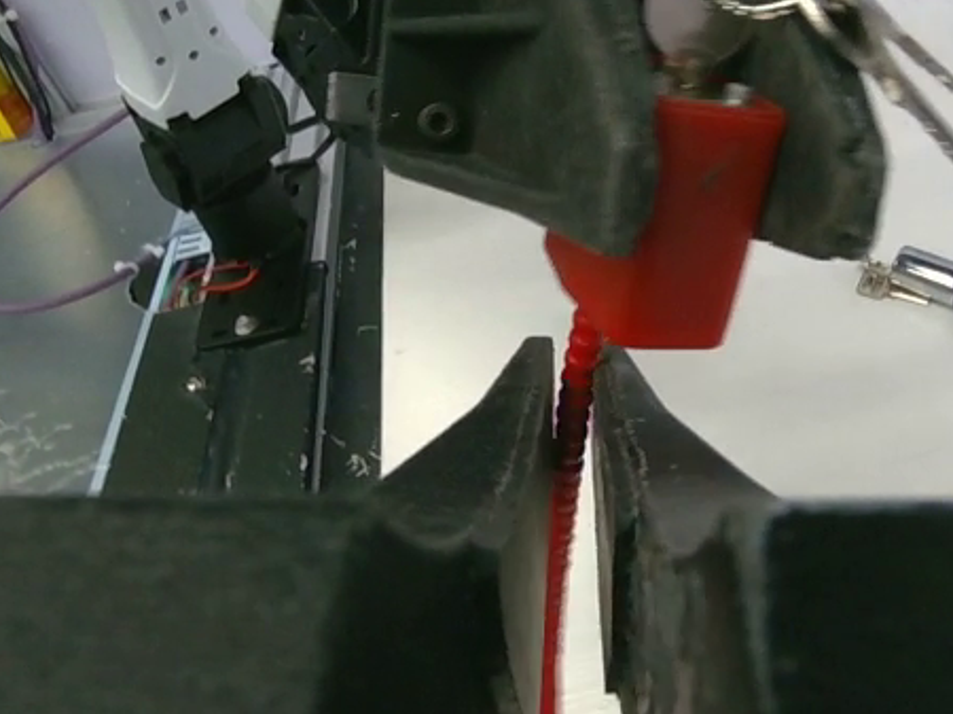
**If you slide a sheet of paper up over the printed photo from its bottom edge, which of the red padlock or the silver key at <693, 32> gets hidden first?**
the red padlock

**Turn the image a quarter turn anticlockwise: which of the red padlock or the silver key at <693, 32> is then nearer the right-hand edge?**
the red padlock

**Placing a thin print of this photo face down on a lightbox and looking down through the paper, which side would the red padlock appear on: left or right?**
left

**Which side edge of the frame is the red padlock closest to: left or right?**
right

